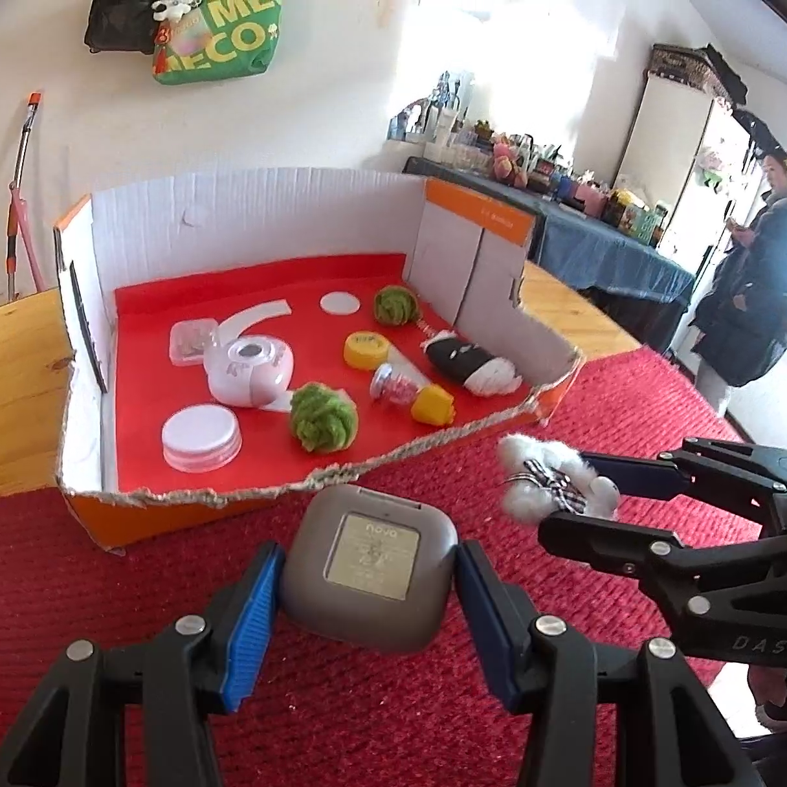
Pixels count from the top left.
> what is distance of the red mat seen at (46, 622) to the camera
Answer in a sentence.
It's roughly 4.5 inches from the lens.
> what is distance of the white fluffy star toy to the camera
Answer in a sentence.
It's roughly 5.6 inches from the lens.
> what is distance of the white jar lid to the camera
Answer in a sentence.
It's roughly 6.7 inches from the lens.
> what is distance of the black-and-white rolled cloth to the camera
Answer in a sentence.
It's roughly 9.3 inches from the lens.
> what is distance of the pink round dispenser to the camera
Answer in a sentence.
It's roughly 7.8 inches from the lens.
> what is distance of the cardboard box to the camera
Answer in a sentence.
It's roughly 9.9 inches from the lens.
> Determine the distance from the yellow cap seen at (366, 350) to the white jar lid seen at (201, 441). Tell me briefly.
Best guess: 4.9 inches.
